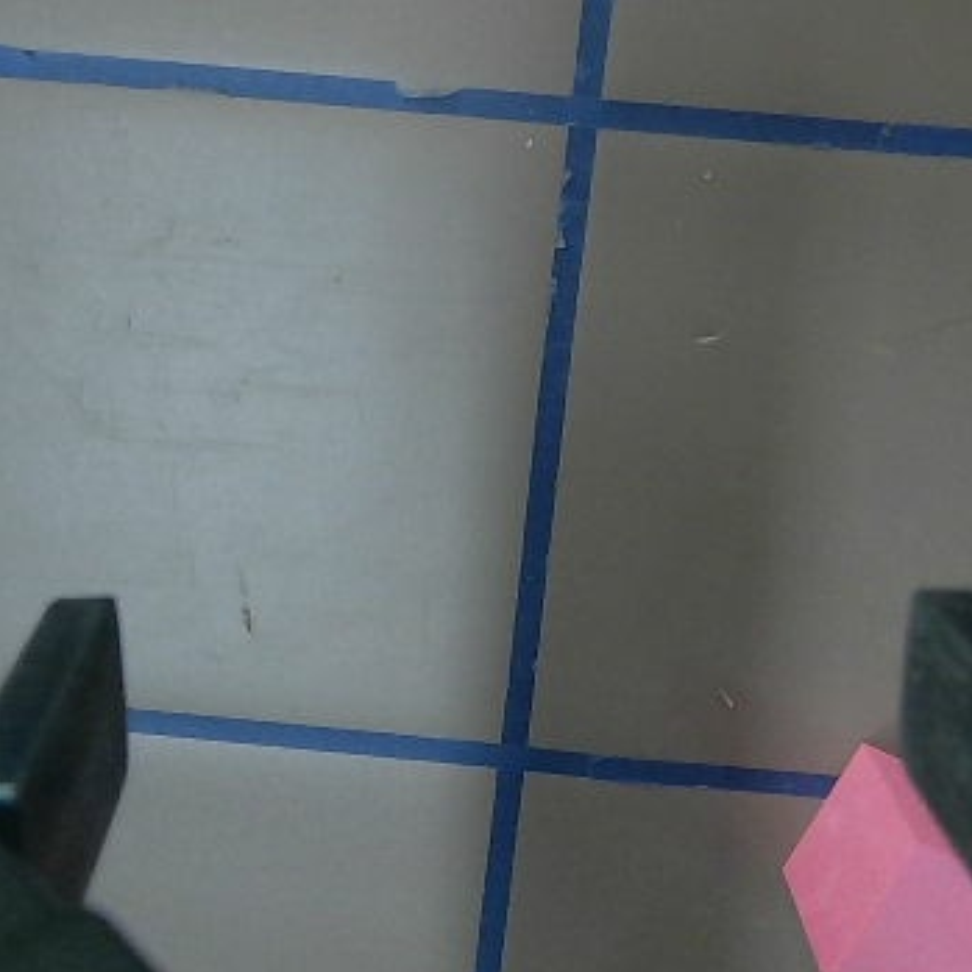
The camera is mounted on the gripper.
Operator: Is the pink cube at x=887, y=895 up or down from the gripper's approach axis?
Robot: Down.
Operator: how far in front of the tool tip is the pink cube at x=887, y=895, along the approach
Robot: Approx. 215mm.
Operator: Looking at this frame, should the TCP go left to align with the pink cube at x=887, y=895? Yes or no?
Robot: no
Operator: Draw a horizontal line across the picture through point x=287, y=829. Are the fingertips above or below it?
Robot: Above.
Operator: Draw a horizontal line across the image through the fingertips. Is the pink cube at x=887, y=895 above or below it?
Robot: Below.
